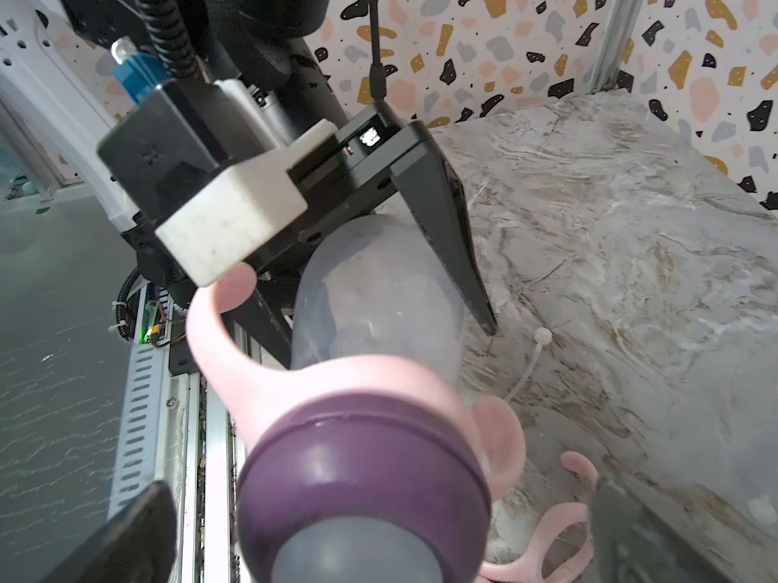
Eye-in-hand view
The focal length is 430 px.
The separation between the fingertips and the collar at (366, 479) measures 1.5 cm.
